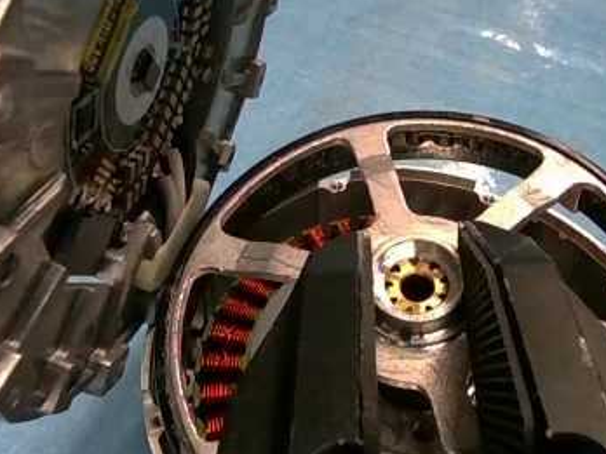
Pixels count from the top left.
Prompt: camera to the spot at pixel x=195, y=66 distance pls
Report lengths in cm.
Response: 11.3 cm.

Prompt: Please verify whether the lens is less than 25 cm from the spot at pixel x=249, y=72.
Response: Yep.

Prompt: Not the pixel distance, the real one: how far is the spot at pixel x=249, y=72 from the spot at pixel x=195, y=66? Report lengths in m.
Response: 0.017 m.

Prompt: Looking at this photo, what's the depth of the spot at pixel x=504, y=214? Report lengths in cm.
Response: 11.1 cm.

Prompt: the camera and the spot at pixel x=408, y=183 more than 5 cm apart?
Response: Yep.

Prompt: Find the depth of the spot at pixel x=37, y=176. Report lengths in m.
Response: 0.079 m.

